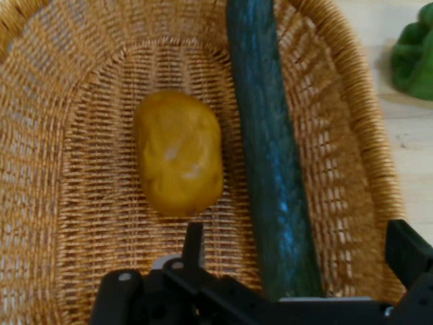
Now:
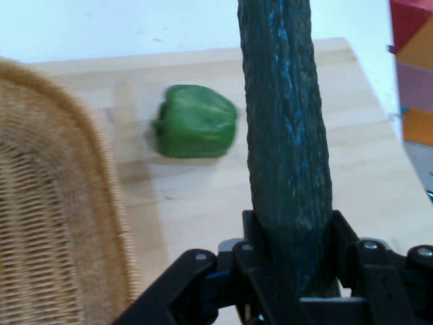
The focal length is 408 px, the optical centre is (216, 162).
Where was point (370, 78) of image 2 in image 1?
out of view
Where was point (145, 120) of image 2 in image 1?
[378, 46]
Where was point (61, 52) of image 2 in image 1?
out of view
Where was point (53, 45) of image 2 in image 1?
out of view
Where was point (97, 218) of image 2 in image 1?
[330, 152]
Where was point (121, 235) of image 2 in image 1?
[380, 178]
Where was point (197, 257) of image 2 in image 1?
on the gripper
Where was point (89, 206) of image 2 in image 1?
[318, 137]
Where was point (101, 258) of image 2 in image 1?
[331, 200]
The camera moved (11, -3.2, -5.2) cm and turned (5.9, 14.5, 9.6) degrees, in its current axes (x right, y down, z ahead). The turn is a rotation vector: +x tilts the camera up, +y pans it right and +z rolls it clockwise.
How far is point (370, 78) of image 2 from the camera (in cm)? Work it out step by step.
Same point in image 1: out of view, so can't triangulate
Depth by eye ≈ 58.0 cm
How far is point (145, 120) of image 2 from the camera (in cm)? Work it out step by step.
Same point in image 1: (378, 46)
Lens distortion: small
With the camera's turn undone = (378, 46) rotated by (-5.9, -14.5, -9.6) degrees = (249, 81)
Parallax in x = 249 - 145 = 104 px
Pixels from centre = 249 - 216 = 33 px
Depth = (focal length · move right - pixels from centre · move ahead) / parallax = (408 · 11 - 33 · (-5.2)) / 104 = (4488 - (-171.6)) / 104 = 4659.6 / 104 = 44.8 cm
